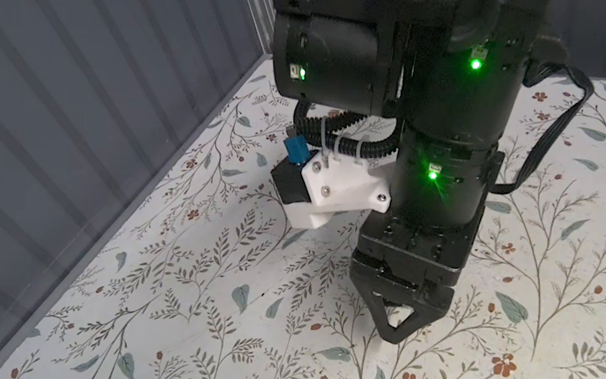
depth from camera for the point at (491,374)
Answer in cm. Round it. Don't use digits.
=> thirty centimetres
Estimate the camera's range to the point at (345,41). Answer in cm. Round it. Don't use digits.
=> twenty-two centimetres
how about the point at (546,207), is it farther than 68 centimetres from the camera
Return a boolean.
=> false
Which is the more distant of the point at (72,211) and the point at (370,61)?
=> the point at (72,211)
The point at (370,61) from the point at (491,374), distance, in cm? Round it. Don't use digits.
=> twenty-three centimetres
Find the depth of the point at (128,369). Answer in cm. Round it. Don't use digits.
=> forty centimetres
Straight-line distance, the point at (345,41) to the point at (128,369), in cm? Round it. Don't use digits.
=> thirty-four centimetres
Give me the range from the camera to the point at (556,224). Answer in cm. Round it. Don't use digits.
=> thirty-eight centimetres
